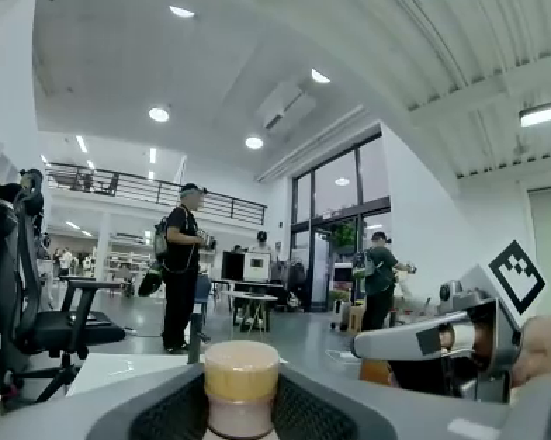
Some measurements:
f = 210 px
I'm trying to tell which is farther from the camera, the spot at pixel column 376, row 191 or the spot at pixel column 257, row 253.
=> My answer is the spot at pixel column 376, row 191.
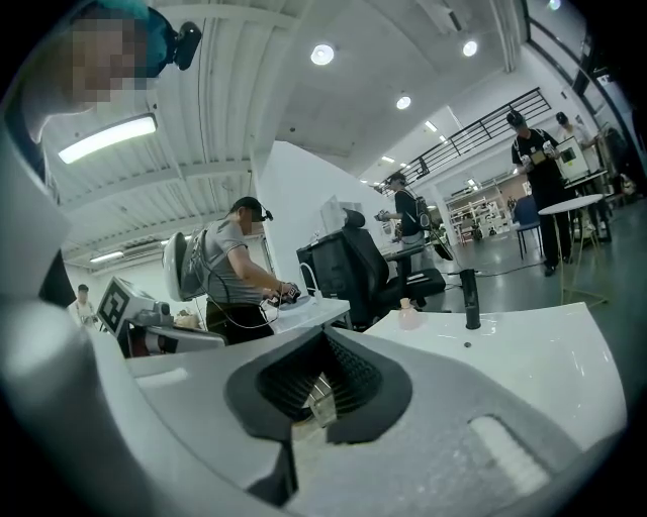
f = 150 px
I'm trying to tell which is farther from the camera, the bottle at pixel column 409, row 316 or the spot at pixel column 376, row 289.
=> My answer is the spot at pixel column 376, row 289.
